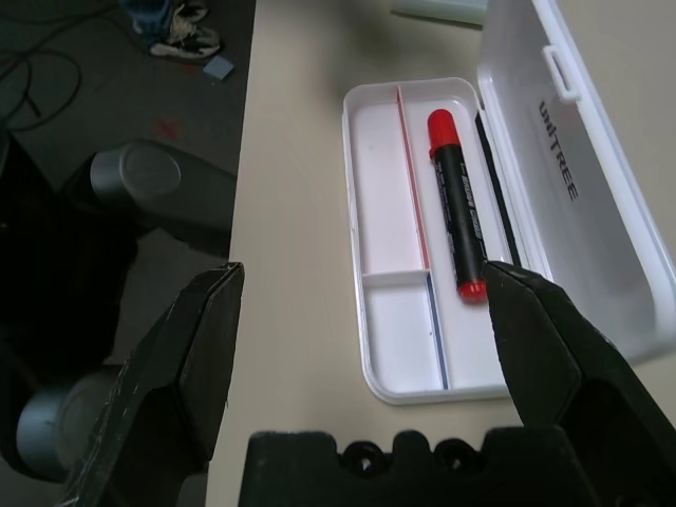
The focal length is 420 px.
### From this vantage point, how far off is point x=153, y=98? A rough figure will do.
Its depth is about 140 cm.

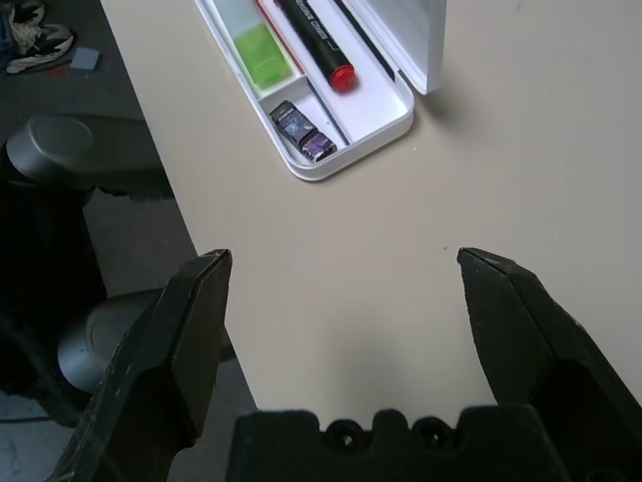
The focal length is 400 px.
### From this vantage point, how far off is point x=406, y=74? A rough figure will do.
Its depth is about 24 cm.

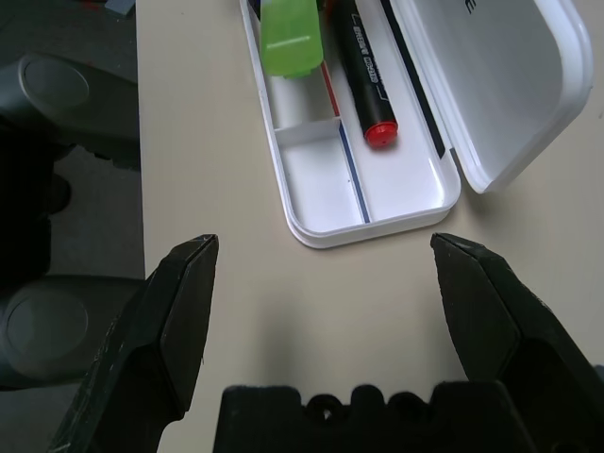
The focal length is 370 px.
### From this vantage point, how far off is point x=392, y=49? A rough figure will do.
Its depth is about 22 cm.

